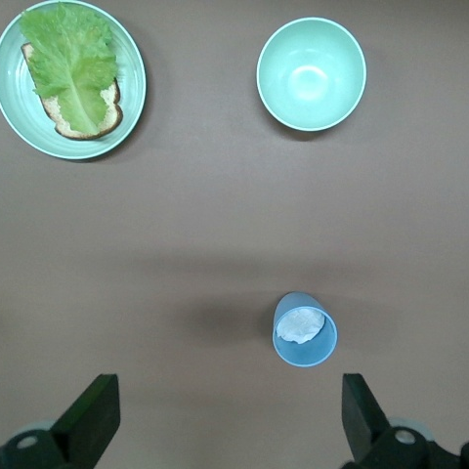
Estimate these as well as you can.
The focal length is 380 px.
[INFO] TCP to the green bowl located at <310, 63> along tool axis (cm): 35.4
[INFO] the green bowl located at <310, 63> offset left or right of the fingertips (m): right: 0.081
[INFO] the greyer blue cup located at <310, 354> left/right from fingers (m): right: 0.083
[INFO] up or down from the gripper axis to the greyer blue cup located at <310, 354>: down
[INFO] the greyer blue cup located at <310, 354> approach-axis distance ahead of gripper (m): 0.337
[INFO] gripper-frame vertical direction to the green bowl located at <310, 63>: up
